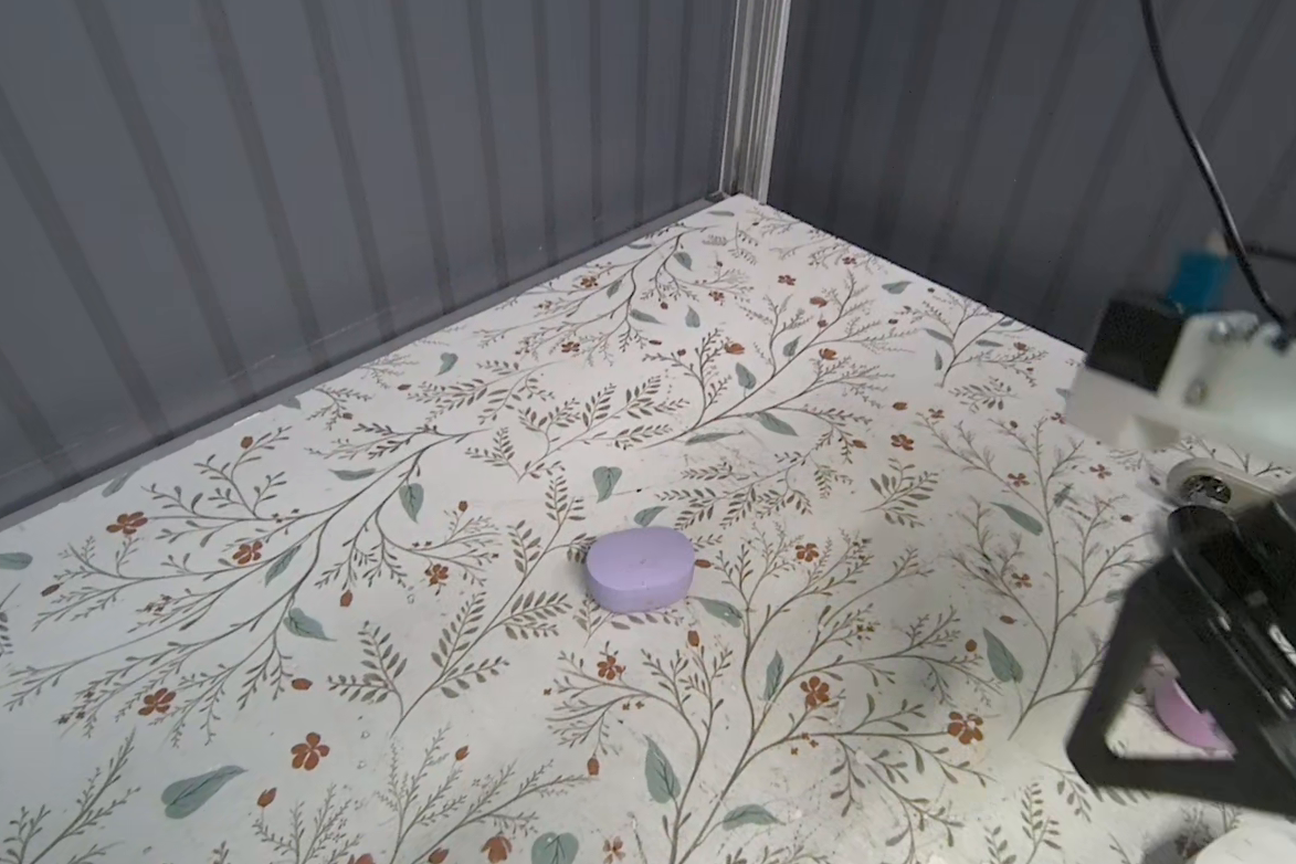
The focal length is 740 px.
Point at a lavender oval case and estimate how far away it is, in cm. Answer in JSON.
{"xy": [638, 562], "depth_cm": 40.1}
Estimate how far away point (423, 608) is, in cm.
40.3
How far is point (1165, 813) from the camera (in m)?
0.350
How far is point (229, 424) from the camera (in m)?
0.489
